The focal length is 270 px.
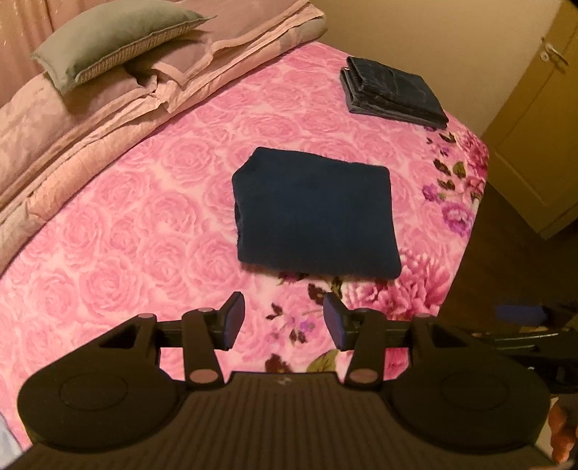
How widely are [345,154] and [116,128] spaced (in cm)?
52.5

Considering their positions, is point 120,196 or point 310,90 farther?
point 310,90

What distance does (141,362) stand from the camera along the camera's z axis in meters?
0.061

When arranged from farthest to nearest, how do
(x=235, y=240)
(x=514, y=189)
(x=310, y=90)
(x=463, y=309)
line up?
1. (x=514, y=189)
2. (x=463, y=309)
3. (x=310, y=90)
4. (x=235, y=240)

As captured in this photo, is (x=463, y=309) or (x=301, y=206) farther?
(x=463, y=309)

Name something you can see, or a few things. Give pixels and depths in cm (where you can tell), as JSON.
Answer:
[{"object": "grey-green pillow", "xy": [114, 34], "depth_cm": 36.3}, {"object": "pink rose bedspread", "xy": [150, 218], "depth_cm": 47.4}, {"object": "dark navy folded garment", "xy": [314, 213], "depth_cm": 47.5}, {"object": "wooden door", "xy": [542, 118]}, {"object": "folded pink quilt", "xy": [70, 118], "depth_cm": 39.4}]

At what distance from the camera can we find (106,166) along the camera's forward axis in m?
0.509

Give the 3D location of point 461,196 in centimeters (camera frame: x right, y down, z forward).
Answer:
(43.2, -9.3, 57.8)

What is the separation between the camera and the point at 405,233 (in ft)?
1.673

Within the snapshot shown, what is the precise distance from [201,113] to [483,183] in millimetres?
786

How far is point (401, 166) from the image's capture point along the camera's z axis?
597 mm

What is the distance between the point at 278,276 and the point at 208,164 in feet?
0.928

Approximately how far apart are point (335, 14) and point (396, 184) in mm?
1548

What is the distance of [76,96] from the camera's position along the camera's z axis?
0.394 meters

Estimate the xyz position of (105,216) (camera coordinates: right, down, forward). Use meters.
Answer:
(-0.373, -0.037, 0.462)

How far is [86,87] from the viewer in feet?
1.332

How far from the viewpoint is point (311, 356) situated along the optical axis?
391mm

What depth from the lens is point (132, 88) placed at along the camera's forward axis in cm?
47.5
